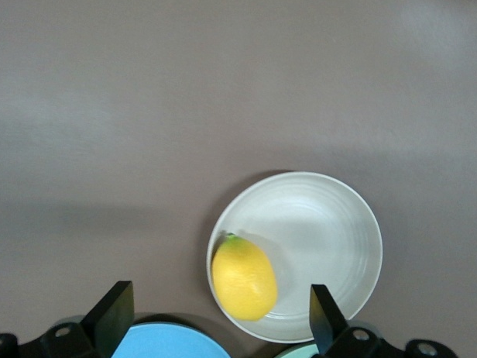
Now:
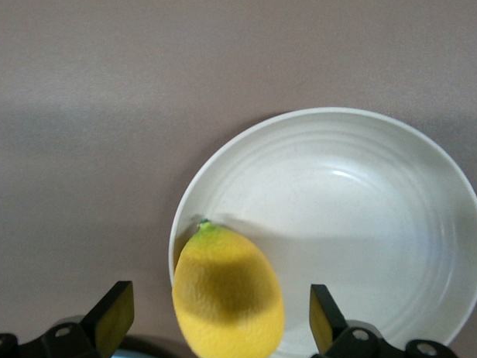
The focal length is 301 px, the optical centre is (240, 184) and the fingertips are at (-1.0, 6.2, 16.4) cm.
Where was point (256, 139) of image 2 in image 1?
[261, 188]
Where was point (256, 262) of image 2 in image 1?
[263, 257]
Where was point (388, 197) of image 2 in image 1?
[333, 221]
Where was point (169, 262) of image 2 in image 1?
[208, 257]
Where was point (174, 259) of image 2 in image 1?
[211, 255]
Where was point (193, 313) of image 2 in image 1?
[229, 285]
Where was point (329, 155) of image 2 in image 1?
[301, 196]
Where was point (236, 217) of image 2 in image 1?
[246, 231]
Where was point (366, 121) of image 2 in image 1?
[321, 179]
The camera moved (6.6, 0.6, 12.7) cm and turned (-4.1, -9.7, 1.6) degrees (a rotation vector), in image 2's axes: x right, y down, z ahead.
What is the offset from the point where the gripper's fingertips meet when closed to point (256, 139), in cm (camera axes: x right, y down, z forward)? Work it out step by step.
Match in image 1: (261, 188)
Lens distortion: small
Corrected for the turn = (261, 188) rotated by (4.1, 9.7, -1.6) degrees = (313, 165)
Shift in x = 313 − 256 = 57 px
Pixels from centre = 313 − 240 = 73 px
Depth = (focal length × move right − pixels from centre × move ahead) / shift = (301 × 6.6 − 73 × 12.7) / 57 = (1986.6 − 927.1) / 57 = 1059.5 / 57 = 18.6 cm
Right of the camera = (x − centre x) × depth / focal length = (256 − 240) × 18.6 / 301 = 1.0 cm
Down from the camera = (y − centre y) × depth / focal length = (139 − 184) × 18.6 / 301 = -2.8 cm
From the fingertips = (right, down, depth) − fingertips = (1.0, -2.8, 18.6) − (-1.0, 6.2, 16.4) = (2.0, -9.0, 2.2) cm
Would closing now pinch that exact spot? no
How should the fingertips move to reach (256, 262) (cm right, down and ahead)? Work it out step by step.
Match in image 1: (263, 257)
Lens distortion: small
Corrected for the turn = (263, 257) rotated by (4.1, 9.7, -1.6) degrees = (316, 235)
Shift in x = 316 − 256 = 60 px
Pixels from centre = 316 − 240 = 76 px
Depth = (focal length × move right − pixels from centre × move ahead) / shift = (301 × 6.6 − 76 × 12.7) / 60 = (1986.6 − 965.2) / 60 = 1021.4 / 60 = 17.0 cm
Right of the camera = (x − centre x) × depth / focal length = (256 − 240) × 17.0 / 301 = 0.9 cm
Down from the camera = (y − centre y) × depth / focal length = (262 − 184) × 17.0 / 301 = 4.4 cm
From the fingertips = (right, down, depth) − fingertips = (0.9, 4.4, 17.0) − (-1.0, 6.2, 16.4) = (1.9, -1.8, 0.6) cm
Would closing now pinch that exact spot? maybe
